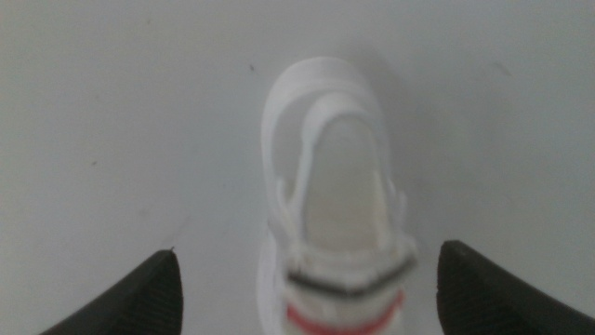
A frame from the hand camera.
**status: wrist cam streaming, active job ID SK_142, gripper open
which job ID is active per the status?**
The active job ID is SK_142.

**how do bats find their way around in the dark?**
Mostly by echolocation

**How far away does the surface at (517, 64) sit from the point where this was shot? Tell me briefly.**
The surface at (517, 64) sits about 6.8 in away.

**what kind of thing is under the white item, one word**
Surface

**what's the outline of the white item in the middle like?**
It's long and narrow with a rounded top end.

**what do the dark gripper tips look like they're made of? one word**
Rubber

